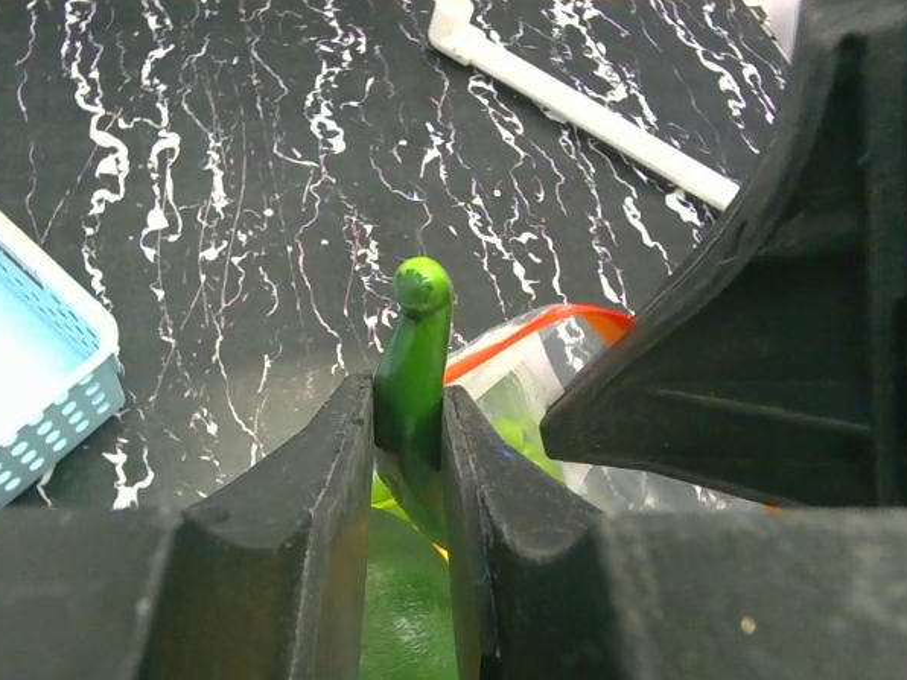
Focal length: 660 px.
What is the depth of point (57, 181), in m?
0.474
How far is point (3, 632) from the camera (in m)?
0.029
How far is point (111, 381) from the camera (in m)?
0.365
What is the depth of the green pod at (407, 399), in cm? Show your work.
Actual span ≈ 1.4 cm
Edges: (374, 399), (441, 401)
Span in pixels = √((441 − 374)² + (401 − 399)²) = 67 px
Distance = focal length × actual span ÷ span in pixels = 660 × 1.4 ÷ 67 = 13.8 cm
